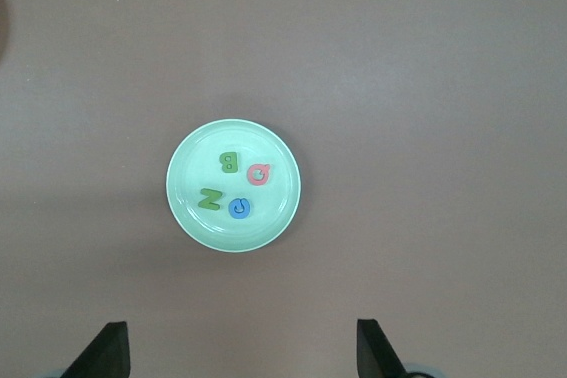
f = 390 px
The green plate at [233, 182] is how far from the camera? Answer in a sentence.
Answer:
The depth is 589 mm.
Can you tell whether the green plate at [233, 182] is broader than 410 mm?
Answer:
no
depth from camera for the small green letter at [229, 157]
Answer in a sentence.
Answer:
Its depth is about 584 mm.
